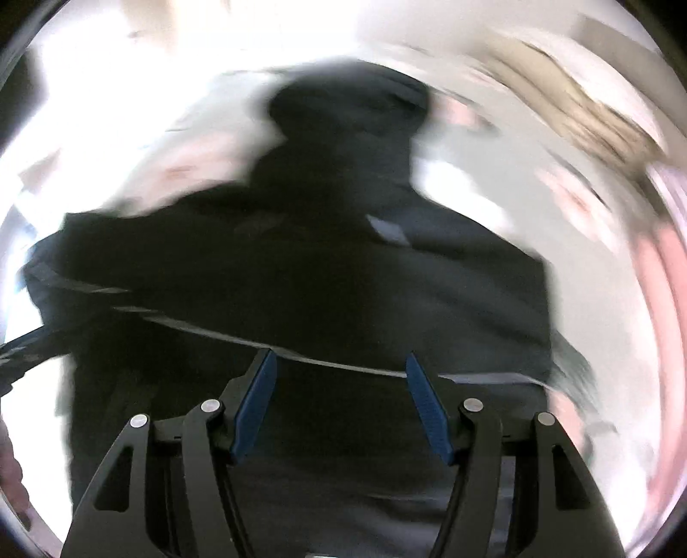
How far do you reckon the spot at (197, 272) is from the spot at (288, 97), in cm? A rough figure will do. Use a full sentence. The Euclidean distance from the spot at (197, 272) to the spot at (288, 97) measures 27 cm.
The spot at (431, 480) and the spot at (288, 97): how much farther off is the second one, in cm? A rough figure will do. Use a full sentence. The camera's distance to the spot at (288, 97) is greater than its distance to the spot at (431, 480) by 15 cm.
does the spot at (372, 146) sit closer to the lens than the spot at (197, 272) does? Nope
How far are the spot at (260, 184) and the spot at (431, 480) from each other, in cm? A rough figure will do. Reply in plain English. Straight-line distance, the spot at (260, 184) to the spot at (431, 480): 32 cm.
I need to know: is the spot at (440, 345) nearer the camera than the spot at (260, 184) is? Yep
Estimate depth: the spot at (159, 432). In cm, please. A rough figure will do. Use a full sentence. The camera sees the spot at (159, 432) at a depth of 6 cm.
